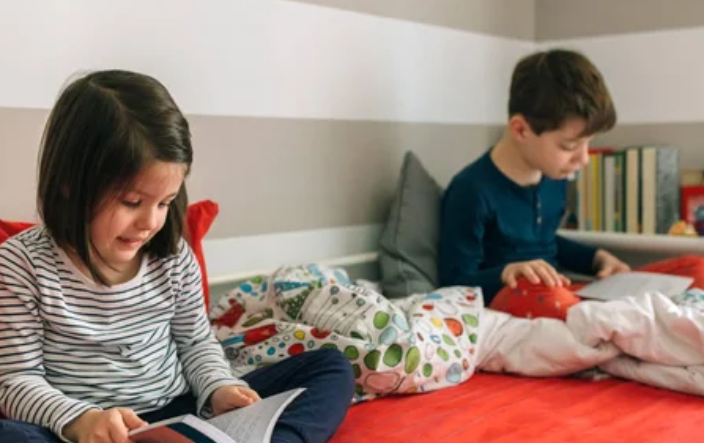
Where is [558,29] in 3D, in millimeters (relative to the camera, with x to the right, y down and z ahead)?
(586, -546, 2776)

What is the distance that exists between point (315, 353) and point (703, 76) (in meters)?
1.47

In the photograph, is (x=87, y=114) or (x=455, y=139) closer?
(x=87, y=114)

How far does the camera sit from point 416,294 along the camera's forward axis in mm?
2126

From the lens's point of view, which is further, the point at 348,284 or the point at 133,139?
the point at 348,284

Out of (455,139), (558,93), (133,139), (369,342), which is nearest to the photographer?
(133,139)

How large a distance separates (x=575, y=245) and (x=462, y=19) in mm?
672

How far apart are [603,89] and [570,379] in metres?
0.69

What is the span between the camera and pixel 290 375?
5.02 ft

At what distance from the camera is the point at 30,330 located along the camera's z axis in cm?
133

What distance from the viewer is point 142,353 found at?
56.6 inches

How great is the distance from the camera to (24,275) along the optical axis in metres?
1.34

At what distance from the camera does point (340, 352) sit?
63.1 inches

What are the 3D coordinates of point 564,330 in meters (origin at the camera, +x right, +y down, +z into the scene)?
(0.39, 0.20, 1.80)

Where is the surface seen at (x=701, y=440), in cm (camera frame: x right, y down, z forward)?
(51, 32, 143)

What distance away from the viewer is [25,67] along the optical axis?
1.61m

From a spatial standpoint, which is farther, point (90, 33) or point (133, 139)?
point (90, 33)

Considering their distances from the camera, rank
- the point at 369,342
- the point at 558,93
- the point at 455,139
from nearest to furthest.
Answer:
1. the point at 369,342
2. the point at 558,93
3. the point at 455,139

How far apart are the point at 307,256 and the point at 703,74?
1.15 meters

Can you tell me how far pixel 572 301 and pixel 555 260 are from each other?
1.47 feet

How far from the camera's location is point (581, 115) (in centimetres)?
210

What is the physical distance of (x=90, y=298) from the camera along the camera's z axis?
54.5 inches

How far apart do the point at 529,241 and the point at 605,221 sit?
37cm
